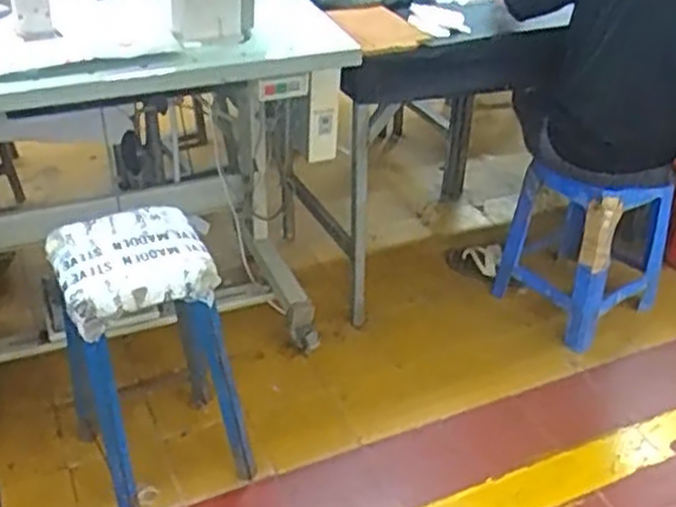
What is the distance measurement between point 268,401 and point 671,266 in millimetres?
1184

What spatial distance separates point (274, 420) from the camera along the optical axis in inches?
73.90

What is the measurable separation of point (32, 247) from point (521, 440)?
4.320 feet

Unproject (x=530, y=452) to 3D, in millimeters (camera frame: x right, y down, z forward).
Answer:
(416, 430, 1748)

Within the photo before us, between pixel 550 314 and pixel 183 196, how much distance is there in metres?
1.004

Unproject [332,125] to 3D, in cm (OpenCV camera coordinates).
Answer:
(-1.2, -28.0, 175.7)

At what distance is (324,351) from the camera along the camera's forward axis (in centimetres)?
204.4

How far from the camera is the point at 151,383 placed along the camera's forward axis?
1895mm

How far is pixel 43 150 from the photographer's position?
2.700 metres

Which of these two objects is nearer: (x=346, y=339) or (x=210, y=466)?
(x=210, y=466)

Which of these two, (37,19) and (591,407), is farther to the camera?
(591,407)

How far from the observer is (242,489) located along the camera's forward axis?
5.399ft

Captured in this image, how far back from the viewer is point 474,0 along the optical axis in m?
1.946

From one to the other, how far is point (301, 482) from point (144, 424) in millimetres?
390

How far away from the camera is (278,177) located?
2.188 metres

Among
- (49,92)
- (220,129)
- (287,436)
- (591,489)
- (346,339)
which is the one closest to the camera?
(49,92)

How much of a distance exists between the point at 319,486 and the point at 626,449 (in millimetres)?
669

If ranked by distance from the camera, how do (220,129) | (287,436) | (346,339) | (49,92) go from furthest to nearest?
(220,129) → (346,339) → (287,436) → (49,92)

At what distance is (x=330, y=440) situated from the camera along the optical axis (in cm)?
178.6

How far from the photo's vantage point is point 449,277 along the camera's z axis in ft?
7.337

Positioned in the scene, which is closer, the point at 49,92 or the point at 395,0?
the point at 49,92

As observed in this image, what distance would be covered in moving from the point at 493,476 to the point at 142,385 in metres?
0.818

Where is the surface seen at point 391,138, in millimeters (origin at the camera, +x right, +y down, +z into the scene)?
(188, -402, 2811)
